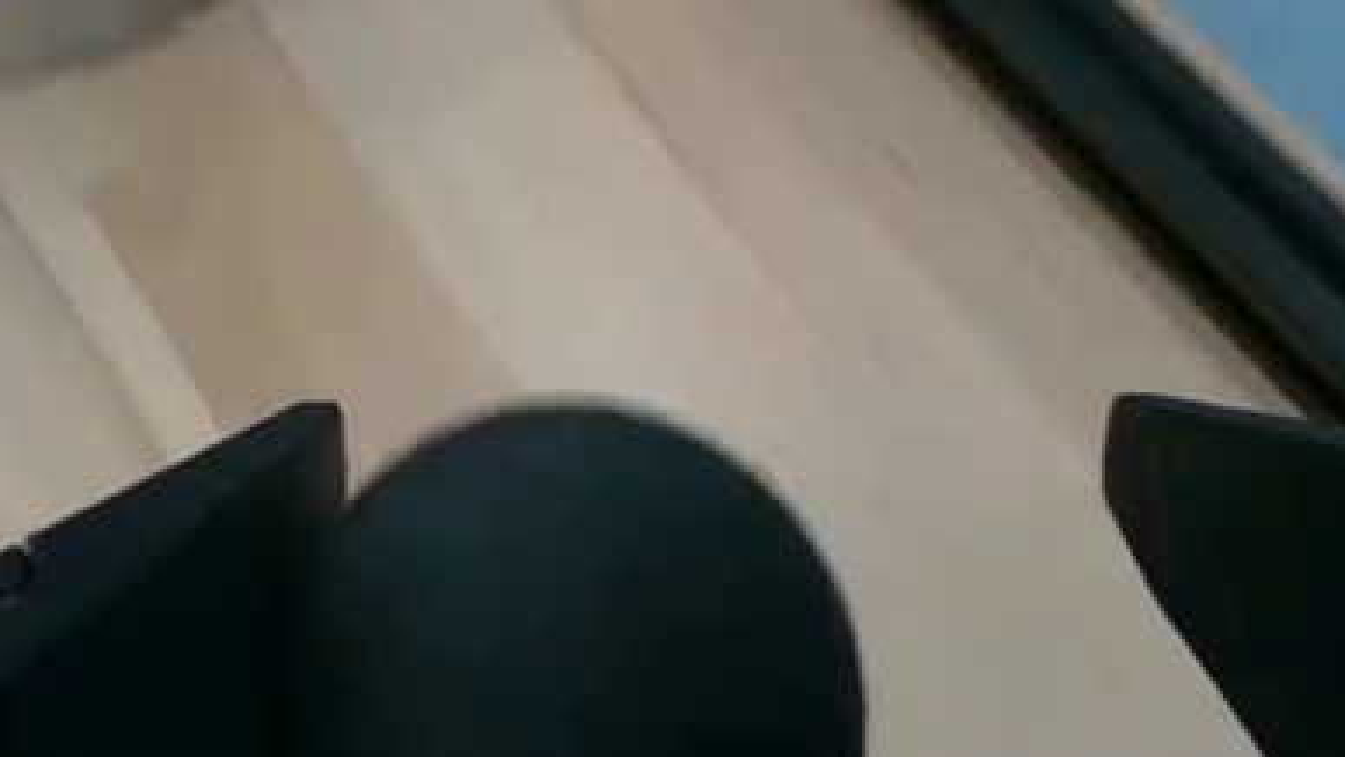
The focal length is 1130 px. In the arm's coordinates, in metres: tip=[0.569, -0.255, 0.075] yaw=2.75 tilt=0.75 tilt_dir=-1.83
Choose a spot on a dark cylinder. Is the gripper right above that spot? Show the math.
Dark cylinder: pixel (561, 651)
Going straight down, the gripper lands at: (744, 450)
Gap right in the image ≈ -0.014 m
Gap up in the image ≈ -0.020 m
Image right, in the arm's axes = (cos(yaw), sin(yaw)) = (cos(2.75), sin(2.75)) = (-0.924, 0.382)
Image up, in the arm's axes = (-sin(yaw), cos(yaw)) = (-0.382, -0.924)
Move = gap right * image right + gap up * image up = -0.014 * (-0.924, 0.382) + (-0.020) * (-0.382, -0.924) = (0.021, 0.013) m
New position = tip + move = (0.569, -0.255) + (0.021, 0.013) = (0.590, -0.242) m
Distance to move = sqrt(0.021^2 + 0.013^2) = 0.025 m
Lined up (within 0.02 m)? 0.025 >= 0.02, so no
